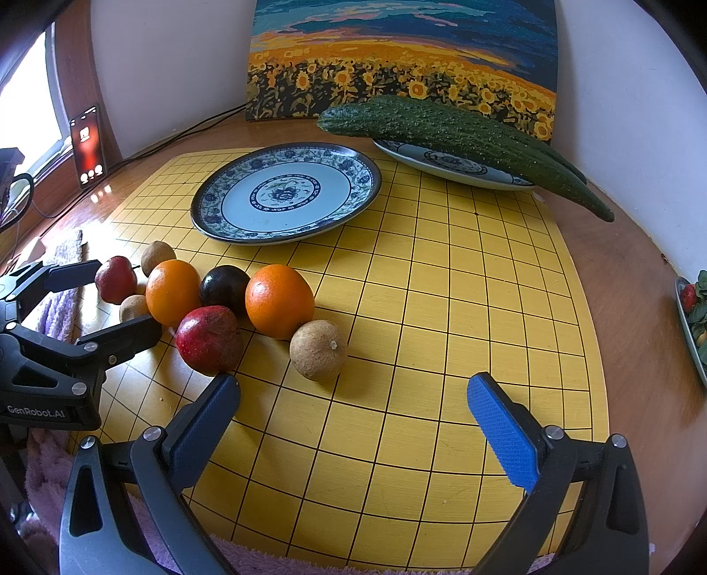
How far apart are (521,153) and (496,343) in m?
0.154

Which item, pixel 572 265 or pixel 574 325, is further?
pixel 572 265

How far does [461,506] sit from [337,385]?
7.7 centimetres

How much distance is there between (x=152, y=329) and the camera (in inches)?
4.50

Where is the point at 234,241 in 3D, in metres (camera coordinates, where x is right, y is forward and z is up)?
(-0.070, 0.146, 0.033)

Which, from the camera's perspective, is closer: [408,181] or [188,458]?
[188,458]

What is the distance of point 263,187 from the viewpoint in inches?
7.98

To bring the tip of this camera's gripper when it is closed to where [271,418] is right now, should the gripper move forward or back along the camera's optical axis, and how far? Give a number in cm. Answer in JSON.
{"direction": "back", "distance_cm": 2.6}

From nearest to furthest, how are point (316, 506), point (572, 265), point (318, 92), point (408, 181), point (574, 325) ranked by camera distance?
point (316, 506) → point (574, 325) → point (572, 265) → point (408, 181) → point (318, 92)

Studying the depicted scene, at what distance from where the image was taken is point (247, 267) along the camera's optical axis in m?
0.155

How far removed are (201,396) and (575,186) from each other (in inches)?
11.01

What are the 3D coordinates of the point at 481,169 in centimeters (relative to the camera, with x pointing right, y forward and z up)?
(13.0, 23.2, 13.0)

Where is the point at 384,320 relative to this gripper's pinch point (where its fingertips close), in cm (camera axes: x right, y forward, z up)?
(1.4, 0.5, 2.5)

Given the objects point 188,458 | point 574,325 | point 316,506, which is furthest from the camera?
point 574,325

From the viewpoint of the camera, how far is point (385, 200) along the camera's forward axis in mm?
197

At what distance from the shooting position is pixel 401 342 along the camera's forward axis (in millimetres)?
127

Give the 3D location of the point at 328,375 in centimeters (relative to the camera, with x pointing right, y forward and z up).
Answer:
(-1.0, 10.6, -3.2)

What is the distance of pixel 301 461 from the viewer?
93 millimetres

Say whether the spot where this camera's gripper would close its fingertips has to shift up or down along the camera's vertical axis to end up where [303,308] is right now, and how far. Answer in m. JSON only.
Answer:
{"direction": "up", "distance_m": 0.032}

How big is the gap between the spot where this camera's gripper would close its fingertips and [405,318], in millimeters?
36

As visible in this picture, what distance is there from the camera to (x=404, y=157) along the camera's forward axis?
0.623 ft

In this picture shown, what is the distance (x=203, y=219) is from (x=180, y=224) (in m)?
0.039

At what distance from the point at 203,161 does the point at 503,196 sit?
32.9 cm

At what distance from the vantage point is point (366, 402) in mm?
109

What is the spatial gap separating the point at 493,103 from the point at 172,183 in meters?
0.435

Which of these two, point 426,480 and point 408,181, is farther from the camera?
point 408,181

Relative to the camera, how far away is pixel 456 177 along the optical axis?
0.176 metres
